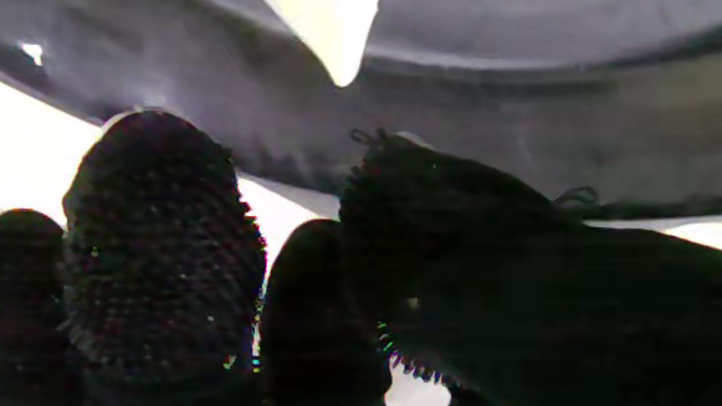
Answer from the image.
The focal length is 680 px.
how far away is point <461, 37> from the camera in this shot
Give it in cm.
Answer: around 15.6cm
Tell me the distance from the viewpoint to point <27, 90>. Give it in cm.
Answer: around 14.3cm
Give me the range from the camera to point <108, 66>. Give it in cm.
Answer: around 15.1cm
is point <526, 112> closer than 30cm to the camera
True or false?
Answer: true
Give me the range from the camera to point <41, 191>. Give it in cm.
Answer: around 31.2cm
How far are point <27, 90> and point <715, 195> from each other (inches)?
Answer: around 5.7in
